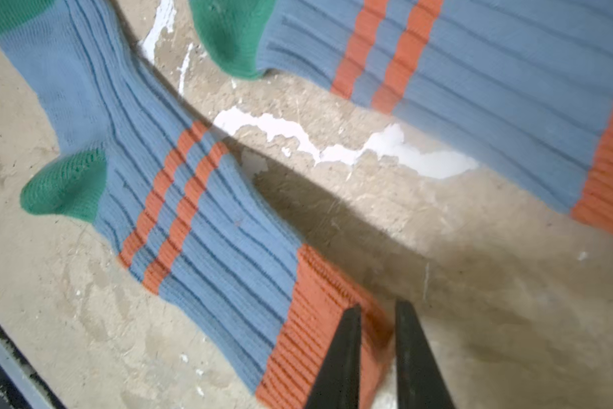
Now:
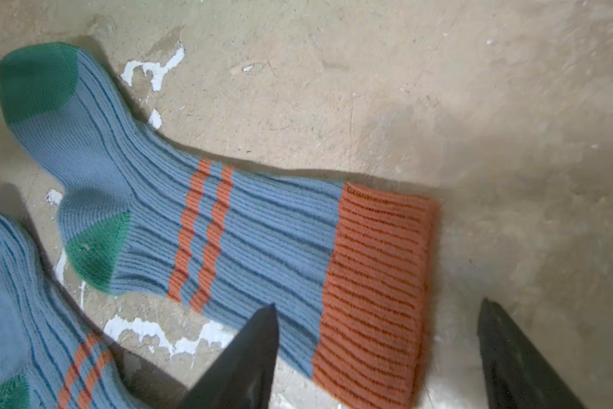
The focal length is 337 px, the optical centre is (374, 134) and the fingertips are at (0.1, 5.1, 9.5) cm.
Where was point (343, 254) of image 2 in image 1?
out of view
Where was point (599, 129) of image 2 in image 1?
out of view
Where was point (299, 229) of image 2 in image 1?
[575, 27]
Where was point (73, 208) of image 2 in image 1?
out of view
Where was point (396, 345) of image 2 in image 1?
out of view
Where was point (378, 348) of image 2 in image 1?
out of view
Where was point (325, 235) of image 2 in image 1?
out of view
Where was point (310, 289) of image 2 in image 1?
[586, 104]
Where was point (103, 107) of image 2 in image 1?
out of view
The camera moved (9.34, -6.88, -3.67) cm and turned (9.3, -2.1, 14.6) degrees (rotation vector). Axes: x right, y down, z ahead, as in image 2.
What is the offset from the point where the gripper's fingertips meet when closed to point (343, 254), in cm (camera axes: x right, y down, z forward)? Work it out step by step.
In image 1: out of view, so can't triangulate
Depth ≈ 13.9 cm
Right of the camera ≈ -1.3 cm
Down from the camera ≈ 4.6 cm
From the fingertips = (right, down, depth) - fingertips = (-1.3, 4.6, 13.9) - (0.1, 5.1, 9.5) = (-1.4, -0.5, 4.4) cm
Would the fingertips close on that exact spot? no
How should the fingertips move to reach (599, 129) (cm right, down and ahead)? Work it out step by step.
In image 1: out of view, so can't triangulate
Depth ≈ 11.3 cm
Right of the camera = (x - centre x) * depth / focal length = (599 - 374) * 11.3 / 337 = 7.5 cm
Down from the camera = (y - centre y) * depth / focal length = (129 - 134) * 11.3 / 337 = -0.2 cm
From the fingertips = (right, down, depth) - fingertips = (7.5, -0.2, 11.3) - (0.1, 5.1, 9.5) = (7.4, -5.3, 1.8) cm
Would the fingertips close on that exact spot? no
